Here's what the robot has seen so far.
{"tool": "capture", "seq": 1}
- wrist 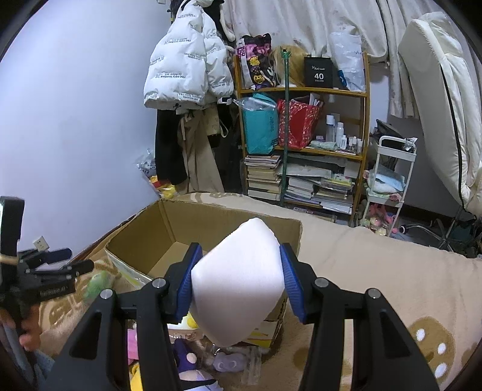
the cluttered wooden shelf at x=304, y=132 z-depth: 0.864m
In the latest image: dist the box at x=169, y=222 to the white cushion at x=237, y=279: 0.281m
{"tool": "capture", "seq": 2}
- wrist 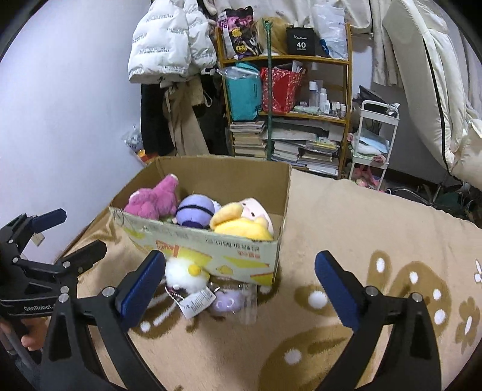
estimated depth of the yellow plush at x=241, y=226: 0.191m
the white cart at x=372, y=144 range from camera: 0.703m
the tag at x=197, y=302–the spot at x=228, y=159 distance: 0.217m
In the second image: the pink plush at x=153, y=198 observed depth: 0.260m
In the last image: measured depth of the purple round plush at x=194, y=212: 0.293m
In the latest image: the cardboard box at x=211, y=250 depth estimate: 0.201m
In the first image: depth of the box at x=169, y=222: 0.338m
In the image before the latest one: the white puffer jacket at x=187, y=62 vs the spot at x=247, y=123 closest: The white puffer jacket at x=187, y=62
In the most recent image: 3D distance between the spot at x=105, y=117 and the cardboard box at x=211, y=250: 1.171m
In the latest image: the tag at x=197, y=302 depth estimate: 0.217m
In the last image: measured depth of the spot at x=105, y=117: 0.842m
